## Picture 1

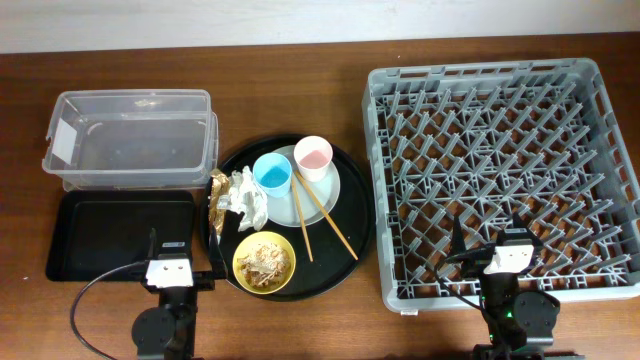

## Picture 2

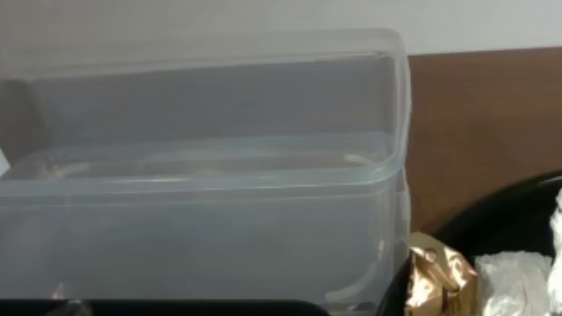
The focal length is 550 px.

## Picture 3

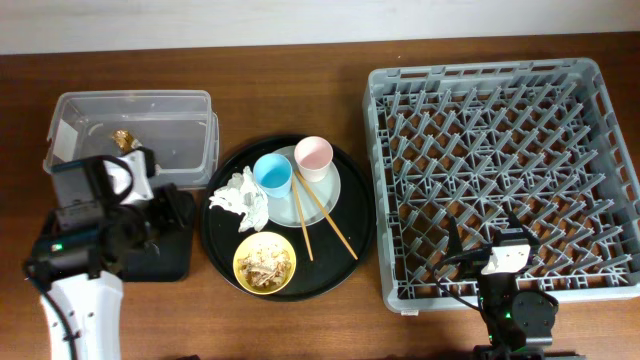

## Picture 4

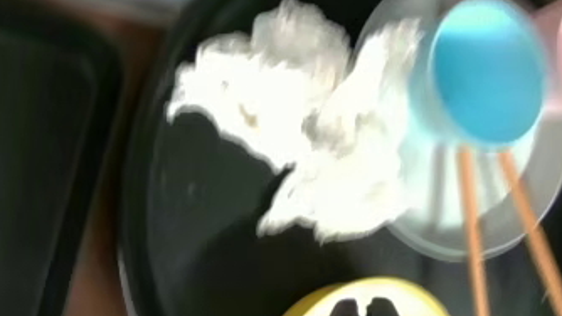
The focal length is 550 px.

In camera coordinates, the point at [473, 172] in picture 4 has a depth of 360 millimeters.
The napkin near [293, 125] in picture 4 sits 299 millimeters from the camera.
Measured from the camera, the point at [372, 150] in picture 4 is 301 millimeters away.
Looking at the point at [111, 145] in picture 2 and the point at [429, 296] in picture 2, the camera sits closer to the point at [429, 296] in picture 2.
